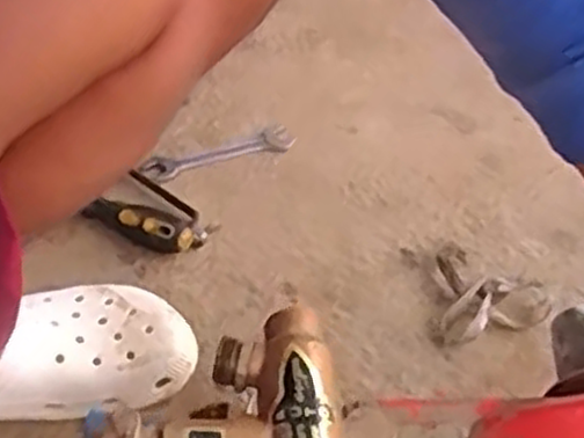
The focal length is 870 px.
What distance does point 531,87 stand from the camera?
1.309 ft

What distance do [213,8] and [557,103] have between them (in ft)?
0.50

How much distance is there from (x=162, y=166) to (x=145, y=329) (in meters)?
0.23

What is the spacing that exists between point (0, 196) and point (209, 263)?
363 millimetres

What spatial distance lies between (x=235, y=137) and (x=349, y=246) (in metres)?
0.18

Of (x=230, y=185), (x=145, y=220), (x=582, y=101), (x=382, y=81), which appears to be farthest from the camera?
(x=382, y=81)

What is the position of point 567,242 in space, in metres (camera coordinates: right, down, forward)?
(0.244, 0.022, 0.800)

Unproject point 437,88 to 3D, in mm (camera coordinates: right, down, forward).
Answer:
(153, -138, 955)

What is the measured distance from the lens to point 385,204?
2.690ft

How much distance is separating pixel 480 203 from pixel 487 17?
456 mm

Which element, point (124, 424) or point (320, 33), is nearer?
point (124, 424)

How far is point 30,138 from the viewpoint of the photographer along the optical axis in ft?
1.29

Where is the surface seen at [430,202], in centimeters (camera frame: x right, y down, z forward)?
(12.8, -1.5, 83.2)

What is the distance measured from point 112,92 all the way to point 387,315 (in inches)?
16.08

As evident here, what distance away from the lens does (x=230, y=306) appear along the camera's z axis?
72.1cm

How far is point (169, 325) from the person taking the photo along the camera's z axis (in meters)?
0.65

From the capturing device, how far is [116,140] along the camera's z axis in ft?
1.32

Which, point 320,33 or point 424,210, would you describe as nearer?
point 424,210

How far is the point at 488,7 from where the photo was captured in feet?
1.28

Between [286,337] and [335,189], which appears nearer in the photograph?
[286,337]

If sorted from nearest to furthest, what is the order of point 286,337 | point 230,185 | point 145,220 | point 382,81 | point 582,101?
point 286,337
point 582,101
point 145,220
point 230,185
point 382,81

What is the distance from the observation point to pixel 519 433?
0.39m

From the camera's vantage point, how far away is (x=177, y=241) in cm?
73.9
